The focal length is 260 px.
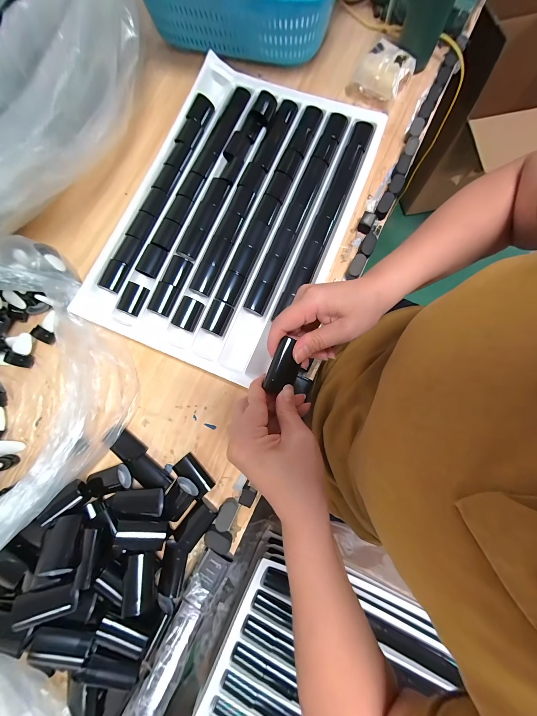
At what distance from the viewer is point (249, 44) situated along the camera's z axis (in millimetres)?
456

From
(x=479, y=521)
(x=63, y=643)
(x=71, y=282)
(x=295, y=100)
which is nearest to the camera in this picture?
(x=479, y=521)

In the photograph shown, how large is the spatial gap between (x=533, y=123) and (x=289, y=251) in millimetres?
1035

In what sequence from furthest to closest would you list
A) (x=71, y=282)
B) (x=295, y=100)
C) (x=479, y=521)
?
(x=295, y=100) > (x=71, y=282) > (x=479, y=521)

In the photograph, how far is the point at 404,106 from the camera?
46.5 centimetres

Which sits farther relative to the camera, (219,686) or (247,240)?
(219,686)

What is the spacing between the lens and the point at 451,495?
0.153 m

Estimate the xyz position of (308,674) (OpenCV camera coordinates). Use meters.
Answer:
(0.030, 0.237, 0.194)

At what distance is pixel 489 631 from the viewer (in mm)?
122

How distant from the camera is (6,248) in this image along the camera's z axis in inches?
13.89

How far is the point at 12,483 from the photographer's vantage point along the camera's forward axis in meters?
0.372

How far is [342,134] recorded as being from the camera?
44.0 centimetres

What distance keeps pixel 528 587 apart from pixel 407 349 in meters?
0.147

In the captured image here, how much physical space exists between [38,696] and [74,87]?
69.9cm

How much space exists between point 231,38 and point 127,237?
0.402 m

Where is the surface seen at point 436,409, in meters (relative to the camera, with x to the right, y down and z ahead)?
(0.115, 0.035, 0.177)

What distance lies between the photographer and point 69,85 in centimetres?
30.6

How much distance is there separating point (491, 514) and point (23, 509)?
46.0cm

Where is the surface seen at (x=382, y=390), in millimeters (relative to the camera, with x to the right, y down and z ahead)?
(97, 28, 221)

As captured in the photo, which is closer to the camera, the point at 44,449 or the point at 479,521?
the point at 479,521

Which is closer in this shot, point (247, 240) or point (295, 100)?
point (247, 240)

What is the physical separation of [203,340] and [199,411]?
105 mm

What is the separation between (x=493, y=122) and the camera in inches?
30.67
